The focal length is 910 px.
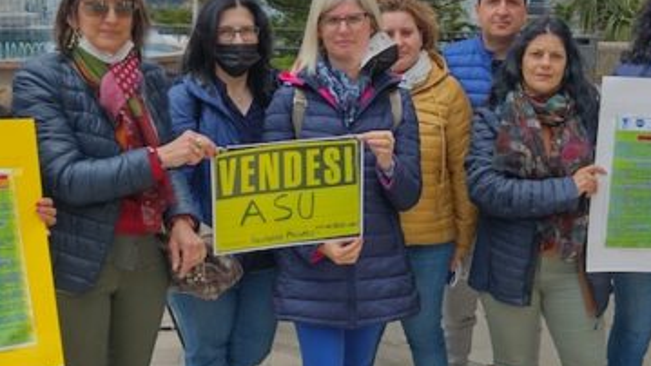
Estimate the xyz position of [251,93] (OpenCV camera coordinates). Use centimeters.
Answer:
(-26, -32, 324)

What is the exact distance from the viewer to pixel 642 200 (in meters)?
3.33

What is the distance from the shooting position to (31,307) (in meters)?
2.55

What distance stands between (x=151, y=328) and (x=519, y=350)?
1404mm

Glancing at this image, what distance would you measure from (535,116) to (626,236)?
0.56 metres

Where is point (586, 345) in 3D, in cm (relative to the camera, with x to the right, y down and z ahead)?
(98, 61, 338)

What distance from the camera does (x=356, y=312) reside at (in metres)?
3.04

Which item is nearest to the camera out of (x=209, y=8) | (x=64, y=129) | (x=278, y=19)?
(x=64, y=129)

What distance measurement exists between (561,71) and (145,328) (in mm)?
1696

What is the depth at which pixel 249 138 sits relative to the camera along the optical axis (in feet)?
10.4

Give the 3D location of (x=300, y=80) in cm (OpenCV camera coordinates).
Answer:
(-8, -34, 302)

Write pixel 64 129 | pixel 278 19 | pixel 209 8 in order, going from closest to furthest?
pixel 64 129 → pixel 209 8 → pixel 278 19

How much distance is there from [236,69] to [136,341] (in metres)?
0.96

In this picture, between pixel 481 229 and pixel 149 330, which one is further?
pixel 481 229

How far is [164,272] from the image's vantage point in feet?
9.49

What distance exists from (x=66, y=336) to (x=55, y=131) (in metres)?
0.61

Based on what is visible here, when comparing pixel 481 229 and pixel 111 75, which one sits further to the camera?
pixel 481 229

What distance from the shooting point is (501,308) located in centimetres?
337

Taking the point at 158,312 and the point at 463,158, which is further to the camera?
the point at 463,158

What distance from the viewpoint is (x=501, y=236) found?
10.9ft

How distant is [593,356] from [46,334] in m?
1.99

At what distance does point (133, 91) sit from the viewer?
275 centimetres

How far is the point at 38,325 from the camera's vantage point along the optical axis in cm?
256
